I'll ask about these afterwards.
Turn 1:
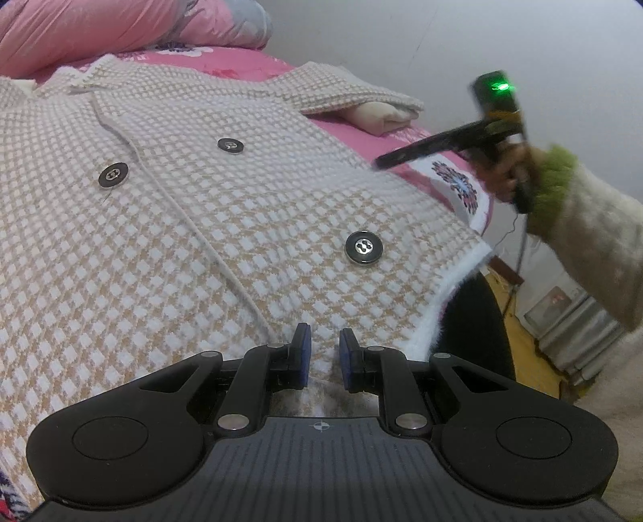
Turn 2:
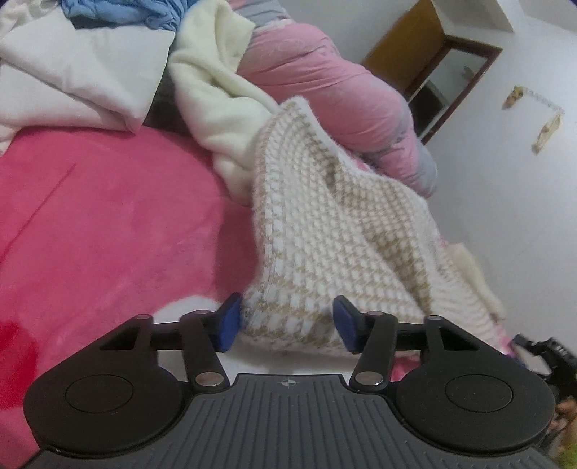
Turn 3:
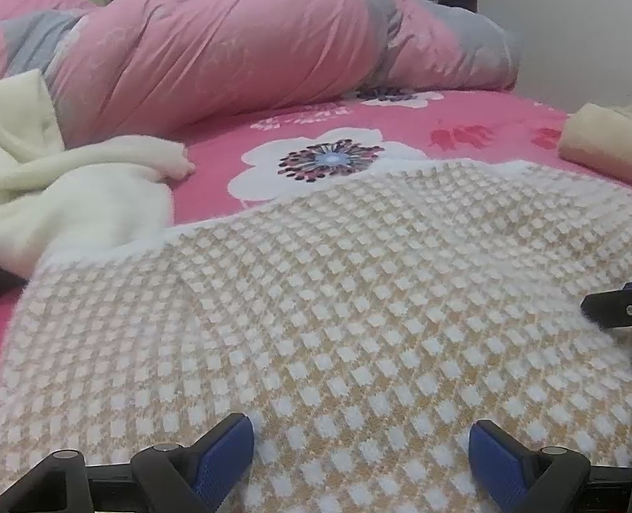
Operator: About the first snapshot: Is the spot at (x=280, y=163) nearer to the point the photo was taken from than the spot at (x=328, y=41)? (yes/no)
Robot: yes
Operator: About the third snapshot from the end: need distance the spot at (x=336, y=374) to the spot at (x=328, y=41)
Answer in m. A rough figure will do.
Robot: around 1.73 meters
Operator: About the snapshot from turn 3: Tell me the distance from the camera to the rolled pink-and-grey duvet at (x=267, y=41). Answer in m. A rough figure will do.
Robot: around 0.67 meters
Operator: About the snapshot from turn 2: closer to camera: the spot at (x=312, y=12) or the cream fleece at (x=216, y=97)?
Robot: the cream fleece at (x=216, y=97)
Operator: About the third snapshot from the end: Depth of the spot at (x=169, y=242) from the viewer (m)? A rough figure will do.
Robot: around 0.17 meters
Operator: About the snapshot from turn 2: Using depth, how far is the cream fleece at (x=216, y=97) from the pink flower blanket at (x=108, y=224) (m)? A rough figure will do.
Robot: around 0.22 meters
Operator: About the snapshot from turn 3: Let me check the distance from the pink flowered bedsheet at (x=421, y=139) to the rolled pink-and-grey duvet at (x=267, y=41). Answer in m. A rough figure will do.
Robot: around 0.29 meters
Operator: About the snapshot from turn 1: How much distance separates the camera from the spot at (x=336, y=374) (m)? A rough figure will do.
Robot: around 0.14 meters
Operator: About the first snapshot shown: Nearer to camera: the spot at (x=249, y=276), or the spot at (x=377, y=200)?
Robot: the spot at (x=249, y=276)
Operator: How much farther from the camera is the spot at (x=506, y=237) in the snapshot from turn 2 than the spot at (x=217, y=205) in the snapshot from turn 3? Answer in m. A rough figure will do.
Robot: 0.77 meters
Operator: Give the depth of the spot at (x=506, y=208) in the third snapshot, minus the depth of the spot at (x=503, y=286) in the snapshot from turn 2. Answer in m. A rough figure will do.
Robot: -0.89 meters
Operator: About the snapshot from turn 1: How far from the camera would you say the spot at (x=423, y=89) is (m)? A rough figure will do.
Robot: around 1.21 meters
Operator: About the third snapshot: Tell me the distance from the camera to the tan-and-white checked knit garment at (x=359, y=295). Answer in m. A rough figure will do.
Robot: around 0.22 meters
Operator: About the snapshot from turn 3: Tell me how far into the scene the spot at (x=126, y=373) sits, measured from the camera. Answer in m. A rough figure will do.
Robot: around 0.19 meters
